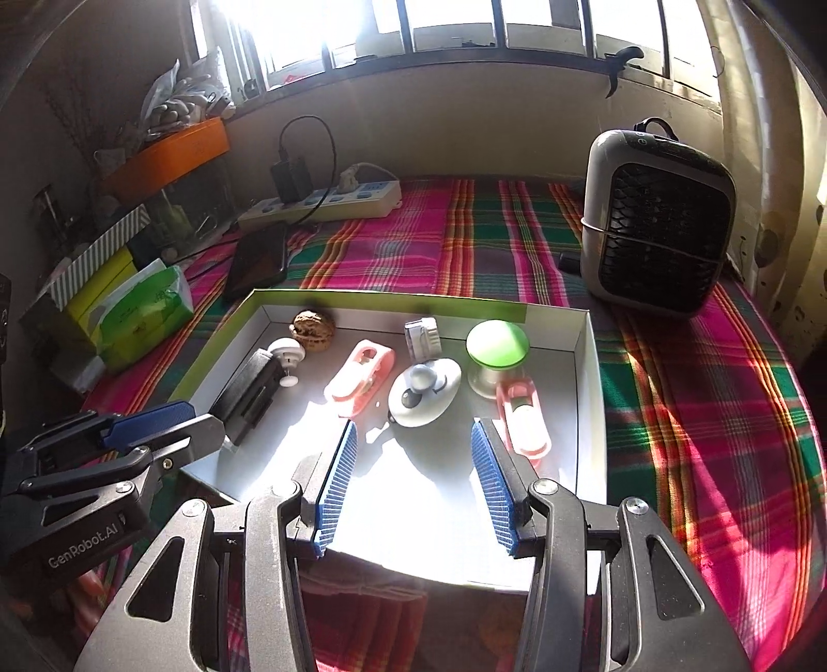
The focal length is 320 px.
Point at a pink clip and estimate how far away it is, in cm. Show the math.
Location: (368, 365)
Edge pixels: (343, 366), (376, 390)
Apparent size = sqrt((376 - 343)**2 + (390 - 366)**2) = 41 px
Physical size ~ 2.4 cm
Depth = focal length * physical size / apparent size = 320 * 2.4 / 41 = 18.7 cm
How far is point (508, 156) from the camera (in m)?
0.42
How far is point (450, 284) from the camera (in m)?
0.25
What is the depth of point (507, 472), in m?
0.08
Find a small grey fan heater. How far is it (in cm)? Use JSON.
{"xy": [659, 211], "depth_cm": 14.4}
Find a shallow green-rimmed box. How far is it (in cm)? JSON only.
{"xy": [414, 514], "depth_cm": 13.6}
